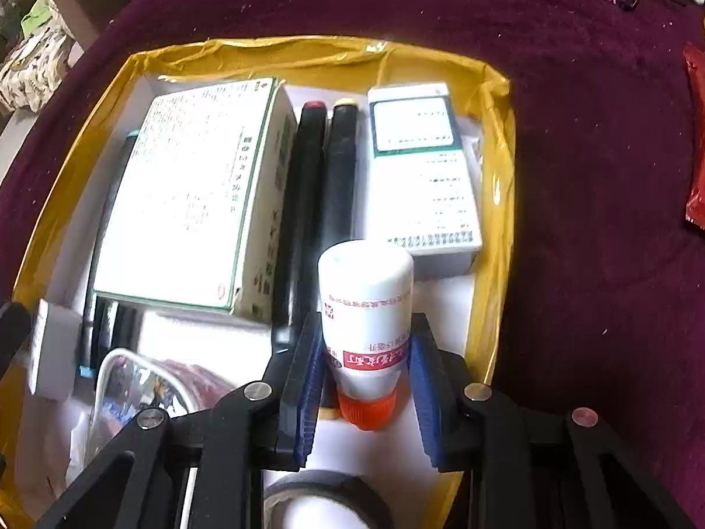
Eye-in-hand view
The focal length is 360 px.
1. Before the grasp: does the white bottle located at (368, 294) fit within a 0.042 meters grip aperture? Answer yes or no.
yes
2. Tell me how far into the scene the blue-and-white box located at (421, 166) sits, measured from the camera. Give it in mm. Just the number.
131
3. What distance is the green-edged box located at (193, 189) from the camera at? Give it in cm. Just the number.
12.9
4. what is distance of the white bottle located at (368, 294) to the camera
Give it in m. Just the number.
0.092
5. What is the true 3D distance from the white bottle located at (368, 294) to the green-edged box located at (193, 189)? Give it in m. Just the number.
0.083
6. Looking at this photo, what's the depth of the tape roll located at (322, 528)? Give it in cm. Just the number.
11.2
